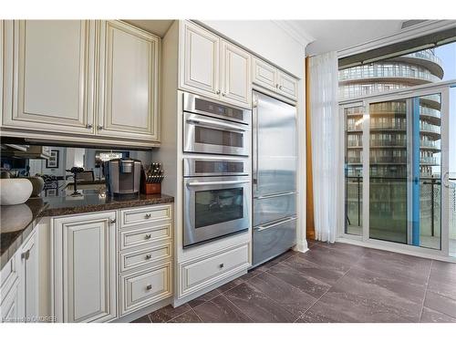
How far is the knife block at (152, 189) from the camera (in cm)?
186.0
